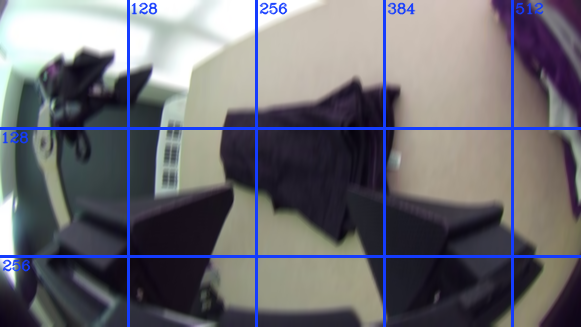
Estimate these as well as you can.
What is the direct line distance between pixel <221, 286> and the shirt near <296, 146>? 51.1 cm
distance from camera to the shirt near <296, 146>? 30.1 cm
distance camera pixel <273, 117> 33.6 cm
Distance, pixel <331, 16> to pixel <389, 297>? 38.8 cm
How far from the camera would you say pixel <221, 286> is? 47.9 cm
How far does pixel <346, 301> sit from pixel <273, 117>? 32.9 cm
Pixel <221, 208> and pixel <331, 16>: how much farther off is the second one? 22.8 cm
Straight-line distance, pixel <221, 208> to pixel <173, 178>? 115.1 cm
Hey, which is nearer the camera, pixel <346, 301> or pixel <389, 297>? Pixel <389, 297>
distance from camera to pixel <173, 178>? 103.3 cm
